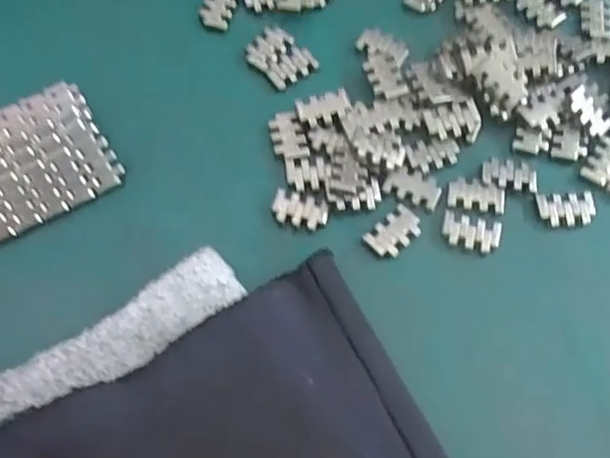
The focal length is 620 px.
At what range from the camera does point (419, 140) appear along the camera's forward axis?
0.231m

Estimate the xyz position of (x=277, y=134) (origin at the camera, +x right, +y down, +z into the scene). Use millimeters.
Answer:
(-10, -35, 232)

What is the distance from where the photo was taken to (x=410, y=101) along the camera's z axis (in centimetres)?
23.8

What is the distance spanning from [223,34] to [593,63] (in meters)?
0.148

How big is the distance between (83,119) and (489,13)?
16.3 cm

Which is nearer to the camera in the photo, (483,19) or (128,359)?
(128,359)

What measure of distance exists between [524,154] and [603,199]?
3.2 cm

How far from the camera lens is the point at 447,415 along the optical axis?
0.635ft

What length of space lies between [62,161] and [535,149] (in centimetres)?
17.2

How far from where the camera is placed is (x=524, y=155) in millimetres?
231

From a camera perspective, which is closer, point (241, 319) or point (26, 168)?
point (241, 319)

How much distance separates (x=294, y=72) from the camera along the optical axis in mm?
243

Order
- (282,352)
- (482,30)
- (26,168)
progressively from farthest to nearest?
(482,30) > (26,168) > (282,352)

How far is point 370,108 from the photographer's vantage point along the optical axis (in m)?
0.233

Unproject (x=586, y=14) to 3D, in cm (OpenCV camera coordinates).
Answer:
(11.6, -8.8, 25.5)

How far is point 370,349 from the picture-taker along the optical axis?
19.6 cm

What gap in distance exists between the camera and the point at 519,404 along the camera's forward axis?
0.195m

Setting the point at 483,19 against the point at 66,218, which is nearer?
the point at 66,218

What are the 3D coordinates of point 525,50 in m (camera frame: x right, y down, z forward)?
(0.086, -0.070, 0.241)

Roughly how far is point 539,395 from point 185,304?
11.6 centimetres

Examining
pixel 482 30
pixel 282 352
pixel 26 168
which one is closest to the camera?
pixel 282 352

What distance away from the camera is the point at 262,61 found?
0.802ft

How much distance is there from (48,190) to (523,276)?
16.8 centimetres
